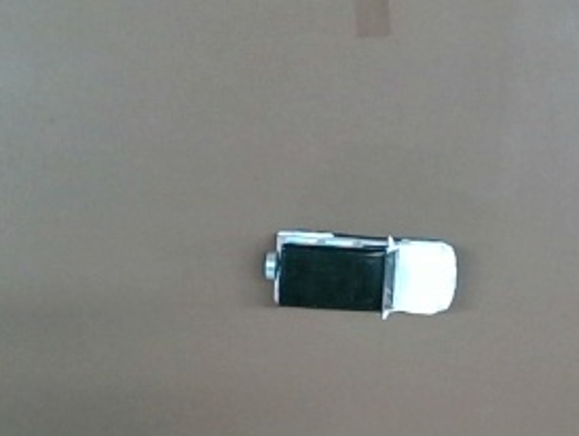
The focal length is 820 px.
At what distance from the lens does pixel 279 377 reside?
60.4 centimetres

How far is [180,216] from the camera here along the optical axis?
23.67 inches

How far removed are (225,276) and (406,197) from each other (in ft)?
0.468

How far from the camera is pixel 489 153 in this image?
1.898ft

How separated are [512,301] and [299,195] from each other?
0.569 feet

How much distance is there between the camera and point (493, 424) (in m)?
0.592

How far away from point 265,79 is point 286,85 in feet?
0.051

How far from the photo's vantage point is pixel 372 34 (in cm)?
58.0

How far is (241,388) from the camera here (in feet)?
1.990

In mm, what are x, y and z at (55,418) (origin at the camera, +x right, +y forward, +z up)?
(-169, 619, -147)

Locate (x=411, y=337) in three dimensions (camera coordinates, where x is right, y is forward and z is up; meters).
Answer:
(0.090, 0.593, -0.088)

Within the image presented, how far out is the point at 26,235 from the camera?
0.611 meters

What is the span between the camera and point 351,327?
0.597 metres

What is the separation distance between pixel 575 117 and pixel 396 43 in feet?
0.457

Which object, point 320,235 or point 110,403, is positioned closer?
point 320,235

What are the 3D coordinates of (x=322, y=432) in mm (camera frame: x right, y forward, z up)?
(25, 604, -159)

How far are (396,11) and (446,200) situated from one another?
138mm

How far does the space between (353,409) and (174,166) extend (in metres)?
0.219

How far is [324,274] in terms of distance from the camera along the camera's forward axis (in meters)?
0.548
